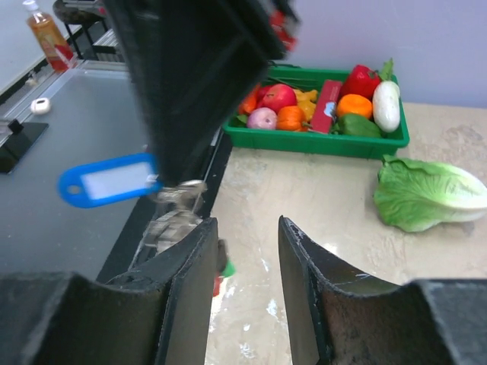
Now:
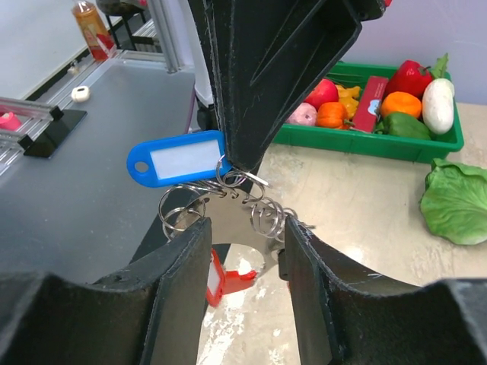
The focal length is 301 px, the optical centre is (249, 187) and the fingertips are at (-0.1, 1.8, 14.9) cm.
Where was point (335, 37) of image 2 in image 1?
[251, 71]
